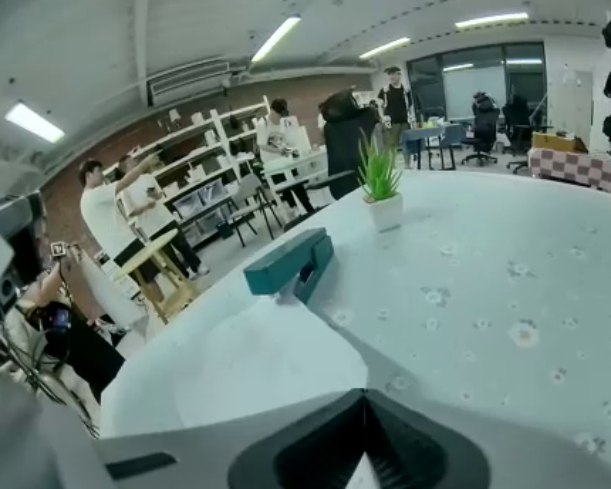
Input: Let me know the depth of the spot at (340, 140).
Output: Approx. 1325 mm.
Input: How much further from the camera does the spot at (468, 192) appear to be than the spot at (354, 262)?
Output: Approx. 59 mm.
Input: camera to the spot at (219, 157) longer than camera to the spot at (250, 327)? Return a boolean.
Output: True
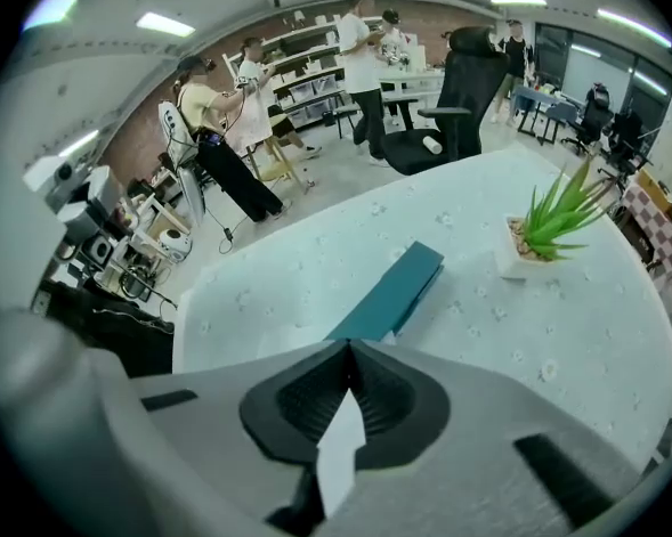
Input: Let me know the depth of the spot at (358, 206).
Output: Approx. 240 mm.
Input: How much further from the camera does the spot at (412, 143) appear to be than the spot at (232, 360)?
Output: Approx. 658 mm.
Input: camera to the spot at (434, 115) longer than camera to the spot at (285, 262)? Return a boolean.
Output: True
